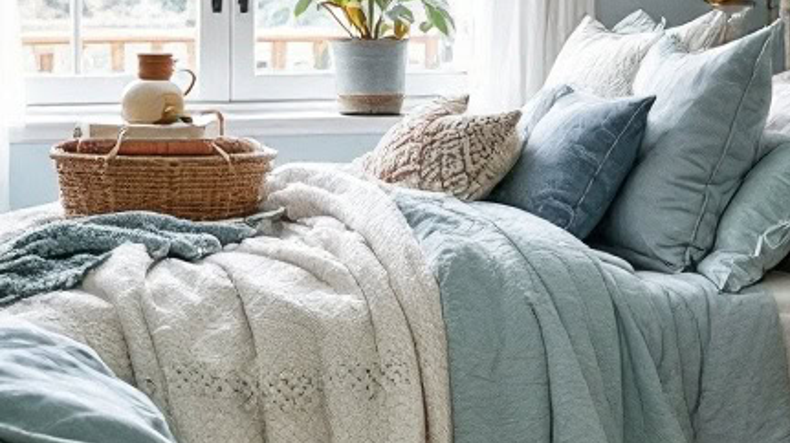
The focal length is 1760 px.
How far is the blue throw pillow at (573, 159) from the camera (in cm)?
334.8
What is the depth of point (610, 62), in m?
3.869
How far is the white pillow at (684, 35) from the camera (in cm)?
379.7
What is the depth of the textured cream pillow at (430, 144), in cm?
353.9
